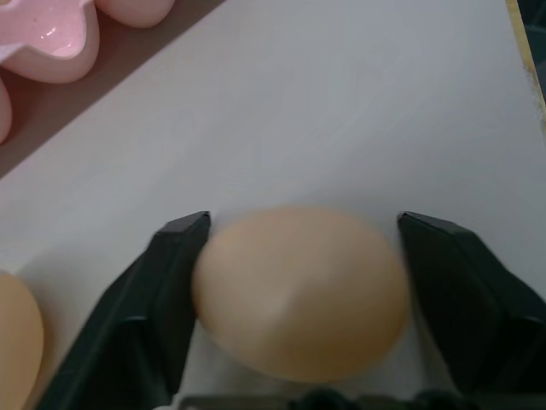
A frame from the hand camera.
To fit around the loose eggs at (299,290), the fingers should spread 5 centimeters.
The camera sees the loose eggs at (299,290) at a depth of 7 centimeters.
